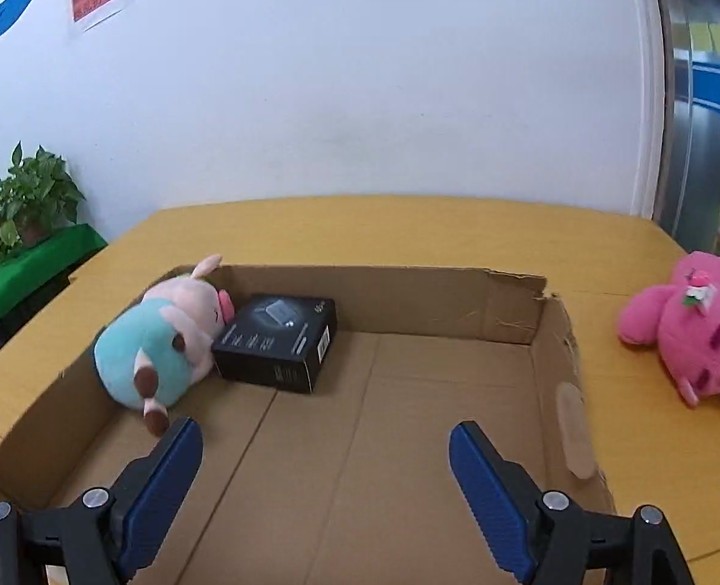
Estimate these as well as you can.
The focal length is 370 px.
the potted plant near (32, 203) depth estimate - 78.3 centimetres
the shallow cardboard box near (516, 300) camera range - 36.1 centimetres
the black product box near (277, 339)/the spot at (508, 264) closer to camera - The black product box near (277, 339)
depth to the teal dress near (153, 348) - 28.0 centimetres
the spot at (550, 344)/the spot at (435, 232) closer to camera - The spot at (550, 344)
